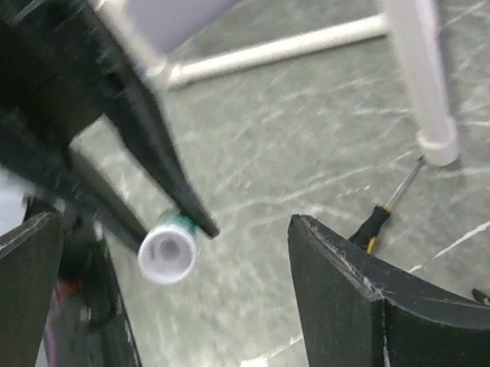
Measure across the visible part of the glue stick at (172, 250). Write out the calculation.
Real span ≈ 1.8 cm
Opposite edges: (146, 237), (194, 261)
Span in pixels = √((194 − 146)² + (261 − 237)²) = 54 px
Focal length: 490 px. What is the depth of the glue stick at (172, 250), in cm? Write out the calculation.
Distance = focal length × real span / span in pixels = 490 × 1.8 / 54 = 16.3 cm
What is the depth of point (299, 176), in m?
0.578
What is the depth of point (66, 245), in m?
0.640
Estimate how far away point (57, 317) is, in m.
0.652
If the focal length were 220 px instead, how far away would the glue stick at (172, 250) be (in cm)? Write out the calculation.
Distance = focal length × real span / span in pixels = 220 × 1.8 / 54 = 7.3 cm
